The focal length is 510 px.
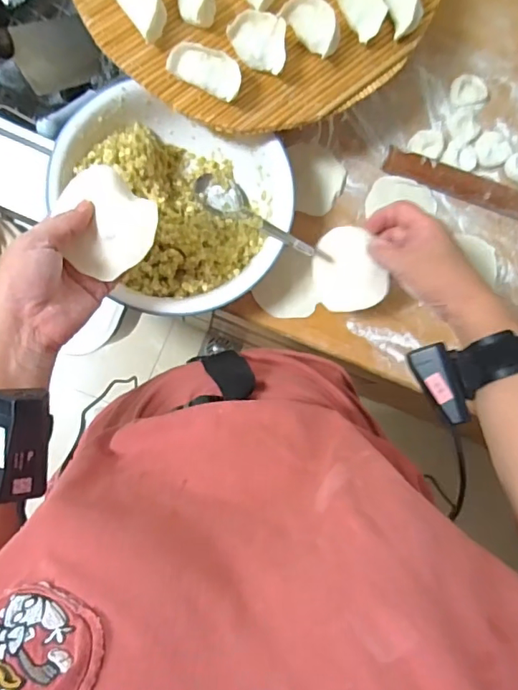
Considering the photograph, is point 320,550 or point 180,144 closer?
point 320,550

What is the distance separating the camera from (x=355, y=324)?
557mm

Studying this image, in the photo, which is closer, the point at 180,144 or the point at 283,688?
the point at 283,688

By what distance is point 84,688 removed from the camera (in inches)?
7.00

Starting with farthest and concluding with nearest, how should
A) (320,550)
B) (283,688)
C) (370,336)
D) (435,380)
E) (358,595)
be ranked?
1. (370,336)
2. (435,380)
3. (320,550)
4. (358,595)
5. (283,688)

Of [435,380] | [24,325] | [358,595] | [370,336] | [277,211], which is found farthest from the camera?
[370,336]

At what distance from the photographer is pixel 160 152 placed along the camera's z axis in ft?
1.686

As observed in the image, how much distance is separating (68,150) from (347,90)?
10.28 inches

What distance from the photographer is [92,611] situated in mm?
208

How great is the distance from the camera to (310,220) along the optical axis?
55.9 centimetres

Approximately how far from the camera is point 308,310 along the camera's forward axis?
551 millimetres

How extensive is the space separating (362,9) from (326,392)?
1.127 ft

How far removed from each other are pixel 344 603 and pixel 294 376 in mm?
249

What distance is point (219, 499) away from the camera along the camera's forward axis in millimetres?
310

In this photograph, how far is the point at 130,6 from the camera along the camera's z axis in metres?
0.436

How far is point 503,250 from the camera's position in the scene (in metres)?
0.589

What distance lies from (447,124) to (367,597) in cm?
54.2

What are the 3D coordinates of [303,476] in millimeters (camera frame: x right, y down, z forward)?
(28, 83, 324)

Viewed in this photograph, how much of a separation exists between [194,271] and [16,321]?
0.188 meters

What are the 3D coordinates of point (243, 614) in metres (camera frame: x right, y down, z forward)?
(-0.007, 0.113, 0.215)

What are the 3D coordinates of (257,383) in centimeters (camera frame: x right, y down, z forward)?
(-0.1, 3.2, 42.1)

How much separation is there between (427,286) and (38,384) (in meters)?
0.314

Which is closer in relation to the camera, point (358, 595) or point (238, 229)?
point (358, 595)
